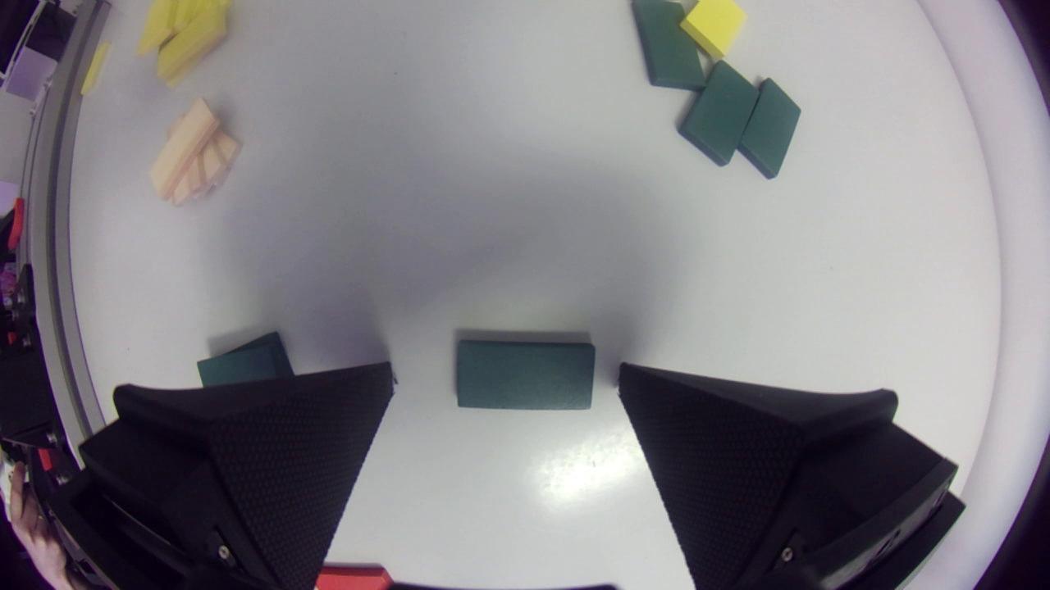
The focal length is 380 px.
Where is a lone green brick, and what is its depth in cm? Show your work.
Location: (525, 374)
Opposite edges: (456, 373), (593, 377)
Apparent span = √((593 - 456)² + (377 - 373)²) = 137 px
Physical span ≈ 4.3 cm
Depth = focal length · physical span / apparent span = 380 · 4.3 / 137 = 11.9 cm
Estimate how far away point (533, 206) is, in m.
0.117
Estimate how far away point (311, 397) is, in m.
0.063
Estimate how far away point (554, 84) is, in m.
0.117
